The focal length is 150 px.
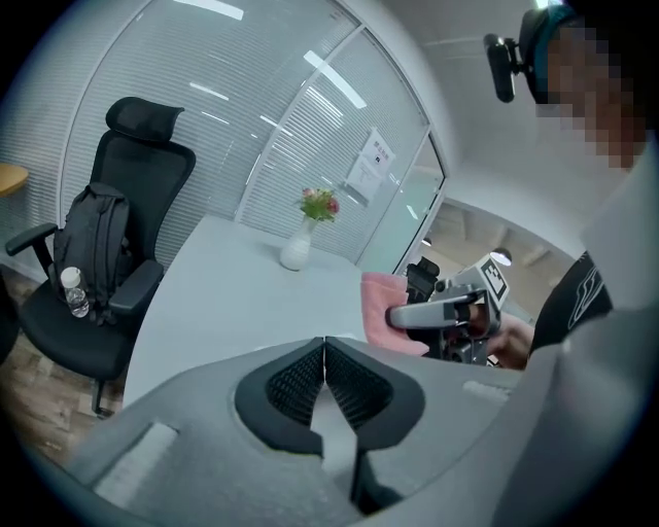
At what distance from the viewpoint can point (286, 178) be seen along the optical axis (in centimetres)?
85.1

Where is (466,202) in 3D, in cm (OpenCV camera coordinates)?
(233.6, -101.8, 203.3)

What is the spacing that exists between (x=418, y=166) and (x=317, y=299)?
2.152 metres

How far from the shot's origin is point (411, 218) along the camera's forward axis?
2033 mm

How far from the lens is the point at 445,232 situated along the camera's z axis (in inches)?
154.29

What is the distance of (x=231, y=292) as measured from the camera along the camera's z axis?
30.5cm

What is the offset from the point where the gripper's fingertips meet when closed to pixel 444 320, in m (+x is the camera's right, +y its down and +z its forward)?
(0.107, 0.005, 0.020)

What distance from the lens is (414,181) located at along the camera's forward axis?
1.730 m

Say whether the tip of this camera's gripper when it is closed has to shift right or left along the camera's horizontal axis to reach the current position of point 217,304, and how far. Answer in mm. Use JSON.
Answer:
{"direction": "left", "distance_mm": 222}

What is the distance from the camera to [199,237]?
1.414 ft

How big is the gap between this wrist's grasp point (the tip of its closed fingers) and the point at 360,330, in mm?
362

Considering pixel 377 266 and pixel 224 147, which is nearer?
pixel 224 147

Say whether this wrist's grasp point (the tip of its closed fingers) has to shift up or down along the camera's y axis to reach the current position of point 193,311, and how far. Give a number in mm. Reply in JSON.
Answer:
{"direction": "down", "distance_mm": 31}

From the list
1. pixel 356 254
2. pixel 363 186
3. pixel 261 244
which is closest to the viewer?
pixel 261 244

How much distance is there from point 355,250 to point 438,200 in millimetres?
1939

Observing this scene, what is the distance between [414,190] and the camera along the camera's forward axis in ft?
5.950

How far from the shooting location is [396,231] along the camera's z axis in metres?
1.886

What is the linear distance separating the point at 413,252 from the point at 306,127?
2304 millimetres

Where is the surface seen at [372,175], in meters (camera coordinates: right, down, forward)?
(0.365, -0.737, 1.197)

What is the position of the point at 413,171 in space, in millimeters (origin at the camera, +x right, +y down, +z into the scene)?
(1040, -1124, 1627)

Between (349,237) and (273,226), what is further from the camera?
(349,237)

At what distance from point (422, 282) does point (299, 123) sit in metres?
2.378

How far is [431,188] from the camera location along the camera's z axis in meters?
2.102

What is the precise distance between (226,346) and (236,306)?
10.0 cm

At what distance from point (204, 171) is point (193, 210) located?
0.210 meters

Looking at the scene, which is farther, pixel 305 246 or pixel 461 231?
pixel 461 231

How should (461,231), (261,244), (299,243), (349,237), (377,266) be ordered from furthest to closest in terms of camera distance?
1. (461,231)
2. (377,266)
3. (349,237)
4. (261,244)
5. (299,243)
